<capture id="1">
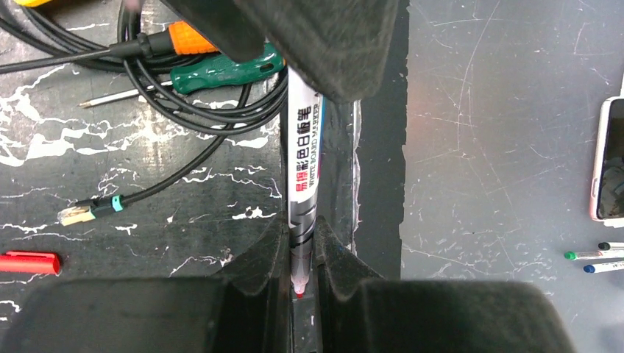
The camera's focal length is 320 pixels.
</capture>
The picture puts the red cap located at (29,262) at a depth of 240 mm.
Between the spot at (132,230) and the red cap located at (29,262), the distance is 74 mm.
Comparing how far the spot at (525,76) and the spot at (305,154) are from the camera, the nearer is the spot at (305,154).
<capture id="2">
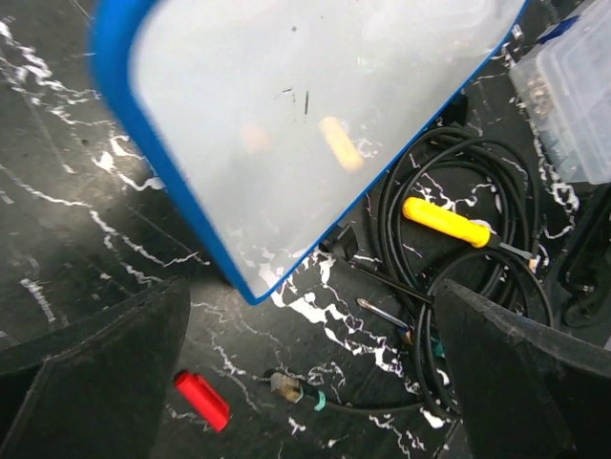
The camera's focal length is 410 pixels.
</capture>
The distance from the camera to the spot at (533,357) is 80 mm.
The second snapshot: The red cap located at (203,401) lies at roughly 256 mm from the camera.
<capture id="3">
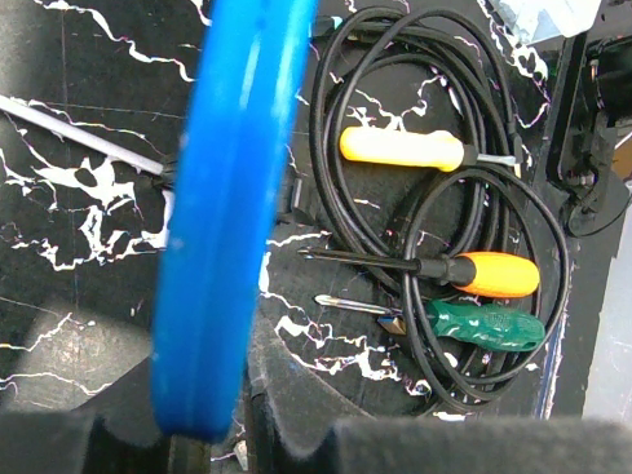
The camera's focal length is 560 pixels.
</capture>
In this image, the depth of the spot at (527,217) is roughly 416 mm.
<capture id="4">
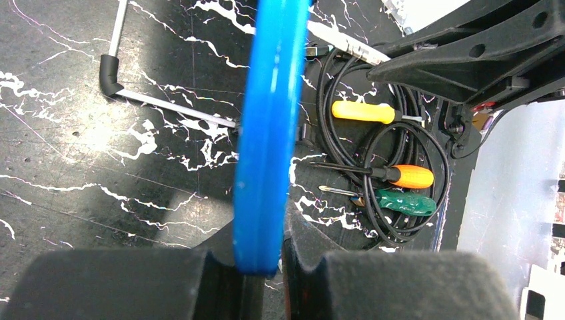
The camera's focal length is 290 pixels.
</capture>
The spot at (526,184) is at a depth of 569 mm.
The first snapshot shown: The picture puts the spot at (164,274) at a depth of 277 mm.
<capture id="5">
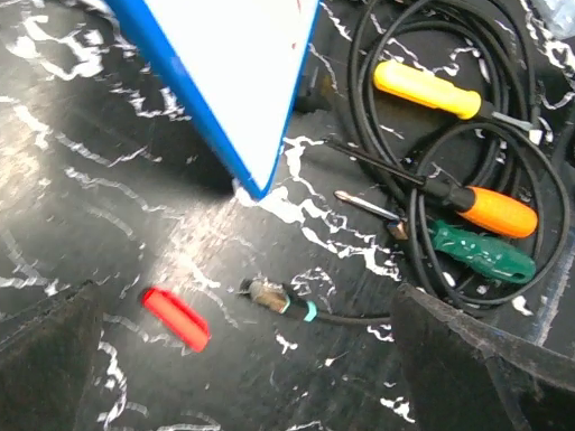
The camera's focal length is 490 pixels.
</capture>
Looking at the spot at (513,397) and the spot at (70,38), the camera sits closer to the spot at (513,397).
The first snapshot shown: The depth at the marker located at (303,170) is 101 mm.
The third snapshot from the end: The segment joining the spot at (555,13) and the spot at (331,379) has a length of 278 mm.
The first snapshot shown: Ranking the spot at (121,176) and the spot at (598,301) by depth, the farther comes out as the spot at (598,301).
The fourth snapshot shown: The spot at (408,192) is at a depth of 334 mm.
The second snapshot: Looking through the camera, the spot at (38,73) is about 225 mm away.
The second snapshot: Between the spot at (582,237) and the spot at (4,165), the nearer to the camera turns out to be the spot at (4,165).
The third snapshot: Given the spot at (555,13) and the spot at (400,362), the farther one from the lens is the spot at (555,13).
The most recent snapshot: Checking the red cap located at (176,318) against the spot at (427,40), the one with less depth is the red cap located at (176,318).
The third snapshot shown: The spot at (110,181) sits 219 mm from the camera.
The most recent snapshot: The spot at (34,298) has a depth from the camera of 229 mm.
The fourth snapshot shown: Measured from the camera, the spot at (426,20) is 353 mm away.
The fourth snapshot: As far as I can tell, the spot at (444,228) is 405 mm from the camera.
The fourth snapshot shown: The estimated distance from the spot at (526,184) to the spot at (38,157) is 758 mm.
